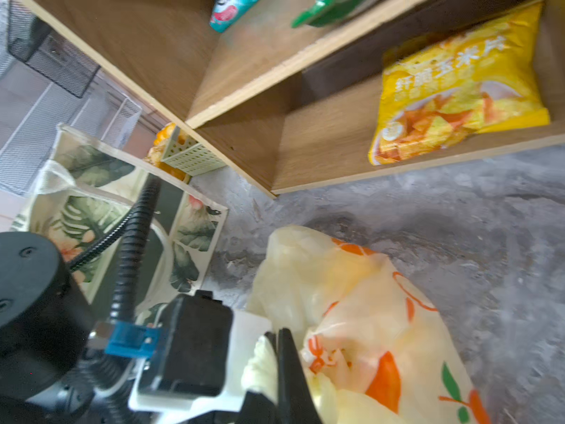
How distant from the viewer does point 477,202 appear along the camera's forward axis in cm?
21.7

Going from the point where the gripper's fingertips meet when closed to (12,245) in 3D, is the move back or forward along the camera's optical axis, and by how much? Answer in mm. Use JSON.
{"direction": "forward", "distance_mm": 20}

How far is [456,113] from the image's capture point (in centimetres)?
21.2

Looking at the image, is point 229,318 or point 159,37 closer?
point 229,318

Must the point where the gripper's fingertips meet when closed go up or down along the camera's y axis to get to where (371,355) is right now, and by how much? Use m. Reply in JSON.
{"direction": "down", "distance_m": 0.039}

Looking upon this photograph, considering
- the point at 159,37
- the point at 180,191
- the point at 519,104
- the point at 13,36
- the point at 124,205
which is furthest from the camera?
the point at 13,36

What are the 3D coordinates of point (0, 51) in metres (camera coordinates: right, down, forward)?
(-0.590, -0.316, 0.465)

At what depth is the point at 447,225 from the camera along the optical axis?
223mm

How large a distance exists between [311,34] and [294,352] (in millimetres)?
177

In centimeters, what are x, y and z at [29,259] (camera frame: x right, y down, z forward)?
(-12.6, 2.2, 11.3)

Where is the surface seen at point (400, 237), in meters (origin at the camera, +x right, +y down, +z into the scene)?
(0.119, 0.024, 0.243)

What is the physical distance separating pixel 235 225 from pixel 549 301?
361 mm

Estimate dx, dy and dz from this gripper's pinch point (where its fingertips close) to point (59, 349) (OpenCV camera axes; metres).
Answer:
(-0.112, 0.018, 0.025)

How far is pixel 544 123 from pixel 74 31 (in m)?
0.363

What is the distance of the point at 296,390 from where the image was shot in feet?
0.211

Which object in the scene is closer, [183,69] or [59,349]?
[59,349]

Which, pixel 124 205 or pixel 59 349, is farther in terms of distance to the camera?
pixel 124 205

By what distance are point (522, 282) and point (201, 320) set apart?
22.7cm

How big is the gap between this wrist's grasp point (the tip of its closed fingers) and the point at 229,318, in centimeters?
2.0

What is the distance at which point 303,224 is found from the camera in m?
0.321

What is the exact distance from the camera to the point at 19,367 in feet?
0.351

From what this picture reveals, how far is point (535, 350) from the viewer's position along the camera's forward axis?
166 mm

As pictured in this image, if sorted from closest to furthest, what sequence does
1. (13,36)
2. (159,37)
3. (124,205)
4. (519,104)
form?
(519,104) < (159,37) < (124,205) < (13,36)

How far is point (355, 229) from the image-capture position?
27.5 centimetres

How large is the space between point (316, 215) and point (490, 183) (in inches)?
6.89

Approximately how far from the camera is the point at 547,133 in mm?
190

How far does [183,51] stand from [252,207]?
0.224m
